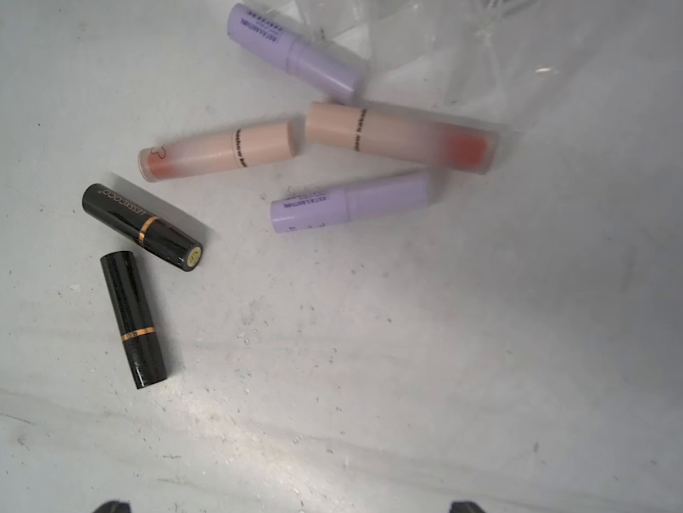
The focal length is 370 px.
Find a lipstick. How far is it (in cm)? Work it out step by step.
Position in the image: (432, 143)
Opposite edges: (306, 121), (493, 154)
Apparent span = sqrt((493 - 306)**2 + (154 - 121)**2) = 190 px
Physical span ~ 9.1 cm
Distance from the camera = focal length * physical span / apparent span = 370 * 9.1 / 190 = 17.7 cm
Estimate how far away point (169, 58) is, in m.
0.23
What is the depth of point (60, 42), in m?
0.25
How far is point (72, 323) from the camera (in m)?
0.26
